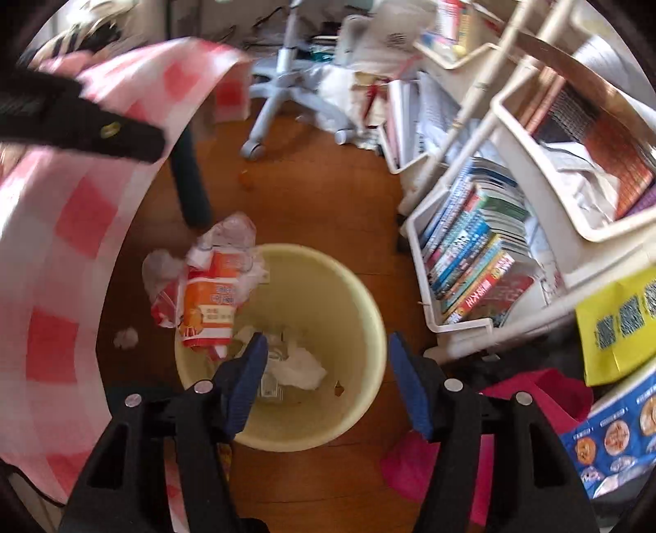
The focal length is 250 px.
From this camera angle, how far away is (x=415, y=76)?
19.66 inches

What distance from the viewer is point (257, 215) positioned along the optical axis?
22.60 inches

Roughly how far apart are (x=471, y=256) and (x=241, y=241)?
0.412 metres

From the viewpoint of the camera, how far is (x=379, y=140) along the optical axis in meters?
0.736

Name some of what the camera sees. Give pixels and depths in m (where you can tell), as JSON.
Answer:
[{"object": "crumpled white tissue", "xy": [297, 369]}, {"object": "office chair", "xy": [287, 94], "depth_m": 0.647}, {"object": "small white wad", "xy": [125, 338], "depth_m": 0.383}, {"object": "white book shelves", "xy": [509, 230], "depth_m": 0.403}, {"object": "blue printed box", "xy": [611, 435]}, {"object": "pale yellow plastic bin", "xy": [361, 312], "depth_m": 0.275}]

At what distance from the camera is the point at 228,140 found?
0.667 m

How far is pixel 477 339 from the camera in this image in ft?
1.153

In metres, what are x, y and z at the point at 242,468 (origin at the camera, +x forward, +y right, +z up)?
(0.340, -0.156, -0.352)

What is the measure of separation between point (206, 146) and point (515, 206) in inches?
33.18

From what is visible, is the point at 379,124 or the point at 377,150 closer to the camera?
the point at 379,124

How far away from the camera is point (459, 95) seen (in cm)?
36.5

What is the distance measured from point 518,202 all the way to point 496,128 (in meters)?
0.205

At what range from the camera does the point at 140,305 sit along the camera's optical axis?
419mm

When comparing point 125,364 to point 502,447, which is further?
point 125,364

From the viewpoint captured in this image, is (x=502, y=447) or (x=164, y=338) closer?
(x=502, y=447)

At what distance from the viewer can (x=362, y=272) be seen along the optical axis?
0.572 m

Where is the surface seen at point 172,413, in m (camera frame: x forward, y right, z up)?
(0.061, -0.050, -0.045)
